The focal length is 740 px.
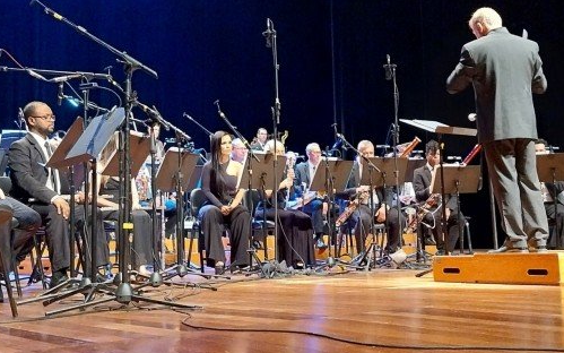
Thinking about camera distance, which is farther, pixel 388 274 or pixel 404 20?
pixel 404 20

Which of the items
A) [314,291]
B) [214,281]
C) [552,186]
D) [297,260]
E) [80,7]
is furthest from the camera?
[80,7]

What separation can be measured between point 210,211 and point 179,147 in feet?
3.42

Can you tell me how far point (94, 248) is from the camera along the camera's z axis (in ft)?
11.6

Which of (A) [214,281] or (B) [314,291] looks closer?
(B) [314,291]

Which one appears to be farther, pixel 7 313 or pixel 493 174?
pixel 493 174

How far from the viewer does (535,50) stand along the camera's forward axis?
449 cm

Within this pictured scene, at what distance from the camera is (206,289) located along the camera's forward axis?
443 centimetres

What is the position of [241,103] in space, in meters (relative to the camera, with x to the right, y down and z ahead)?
(-0.62, -1.11, 11.11)

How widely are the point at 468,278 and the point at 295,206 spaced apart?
2973 mm

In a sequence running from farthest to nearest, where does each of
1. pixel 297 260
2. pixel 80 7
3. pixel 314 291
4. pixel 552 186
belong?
pixel 80 7, pixel 552 186, pixel 297 260, pixel 314 291

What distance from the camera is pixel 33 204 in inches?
188

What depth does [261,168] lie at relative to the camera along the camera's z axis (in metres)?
5.86

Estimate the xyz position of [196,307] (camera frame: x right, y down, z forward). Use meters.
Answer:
(-0.37, 0.56, 3.17)

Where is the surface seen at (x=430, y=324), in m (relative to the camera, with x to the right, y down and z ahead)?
(0.47, 0.47, 2.38)

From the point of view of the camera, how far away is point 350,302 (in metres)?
3.28

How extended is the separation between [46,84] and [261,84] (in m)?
3.51

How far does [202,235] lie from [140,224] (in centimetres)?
71

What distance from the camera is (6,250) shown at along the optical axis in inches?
162

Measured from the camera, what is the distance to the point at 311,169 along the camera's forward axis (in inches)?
318

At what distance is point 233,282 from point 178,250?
47 centimetres

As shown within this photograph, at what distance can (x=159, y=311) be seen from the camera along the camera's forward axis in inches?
124

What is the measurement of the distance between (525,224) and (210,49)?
7.19 m
